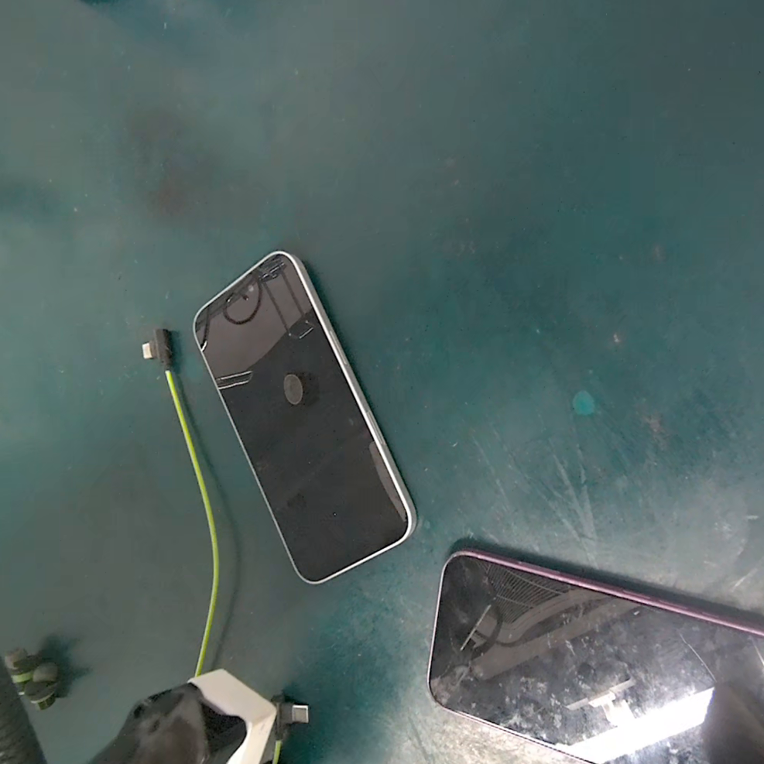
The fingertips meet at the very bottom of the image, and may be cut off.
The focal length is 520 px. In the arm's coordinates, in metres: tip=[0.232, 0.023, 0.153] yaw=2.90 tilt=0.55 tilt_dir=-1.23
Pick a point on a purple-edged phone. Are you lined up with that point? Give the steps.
Purple-edged phone: at (589, 666)
Going straight down, the gripper lands at: (551, 540)
Error right in the image ≈ 0.017 m
Error up in the image ≈ -0.049 m
Image right, in the arm's axes = (cos(yaw), sin(yaw)) = (cos(2.90), sin(2.90)) = (-0.971, 0.239)
Image up, in the arm's axes = (-sin(yaw), cos(yaw)) = (-0.239, -0.971)
Move = error right · image right + error up · image up = 0.017 · (-0.971, 0.239) + (-0.049) · (-0.239, -0.971) = (-0.005, 0.052) m
Target = tip + move = (0.232, 0.023) + (-0.005, 0.052) = (0.227, 0.075) m
Length of the move = √((-0.005)² + 0.052²) = 0.052 m
Lined up (within 0.02 m)? 0.052 ≥ 0.02, so no
